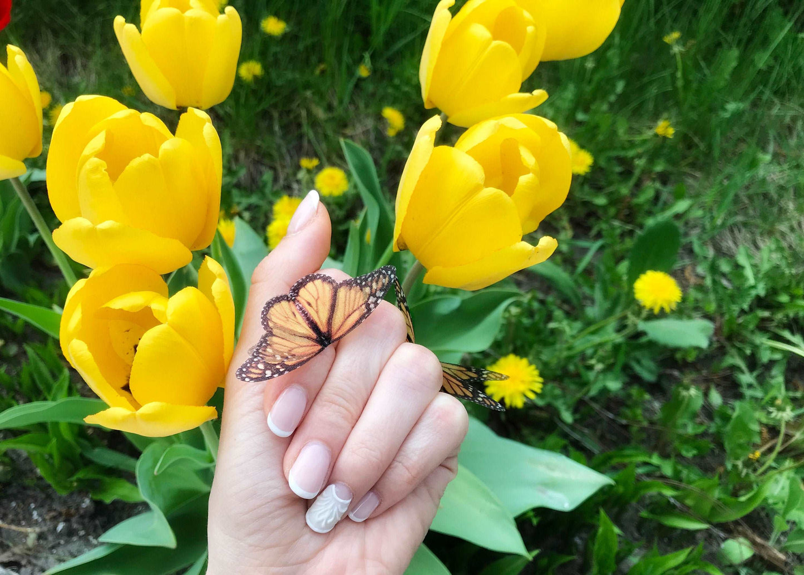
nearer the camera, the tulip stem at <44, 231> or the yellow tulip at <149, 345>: yellow tulip
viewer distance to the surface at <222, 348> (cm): 23.9
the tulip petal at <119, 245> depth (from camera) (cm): 22.0
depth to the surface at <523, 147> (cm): 24.9
